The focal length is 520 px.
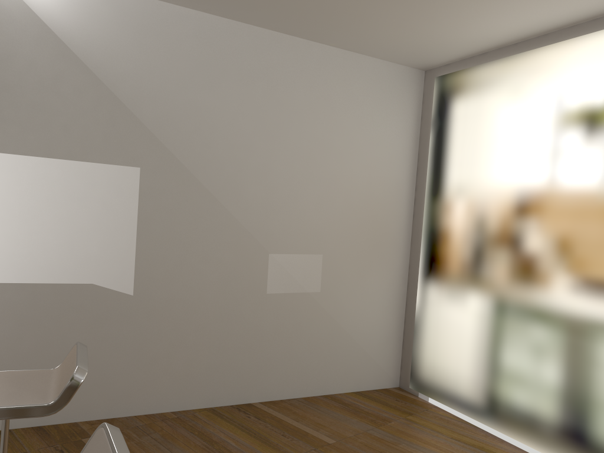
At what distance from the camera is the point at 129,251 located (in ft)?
11.2

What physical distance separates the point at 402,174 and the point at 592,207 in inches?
64.6

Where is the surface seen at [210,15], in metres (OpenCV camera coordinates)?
(-0.63, -1.45, 3.60)

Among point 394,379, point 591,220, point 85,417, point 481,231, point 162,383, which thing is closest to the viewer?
point 591,220

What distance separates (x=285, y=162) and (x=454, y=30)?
1486mm

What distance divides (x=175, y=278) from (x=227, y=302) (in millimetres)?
425

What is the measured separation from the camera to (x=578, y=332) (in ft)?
10.3

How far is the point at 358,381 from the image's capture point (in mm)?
4351

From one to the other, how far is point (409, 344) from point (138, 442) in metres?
2.35

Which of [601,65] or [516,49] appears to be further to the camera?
[516,49]

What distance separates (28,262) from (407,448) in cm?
261

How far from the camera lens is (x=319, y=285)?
413 centimetres

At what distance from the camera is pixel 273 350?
3.96 m

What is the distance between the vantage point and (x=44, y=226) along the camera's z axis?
318 centimetres

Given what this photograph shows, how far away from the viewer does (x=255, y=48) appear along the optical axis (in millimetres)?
3763

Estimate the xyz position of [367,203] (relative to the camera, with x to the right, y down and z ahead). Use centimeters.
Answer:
(54, -19, 430)

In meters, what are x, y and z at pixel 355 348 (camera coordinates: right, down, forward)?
(0.45, 1.01, 4.32)

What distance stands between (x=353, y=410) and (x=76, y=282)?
2.16m

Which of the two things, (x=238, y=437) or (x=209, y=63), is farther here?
(x=209, y=63)

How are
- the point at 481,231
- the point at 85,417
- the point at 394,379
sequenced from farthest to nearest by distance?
the point at 394,379 > the point at 481,231 > the point at 85,417

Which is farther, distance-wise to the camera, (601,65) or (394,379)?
(394,379)

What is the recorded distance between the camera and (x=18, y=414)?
1.66m

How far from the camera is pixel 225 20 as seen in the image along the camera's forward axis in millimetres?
3648
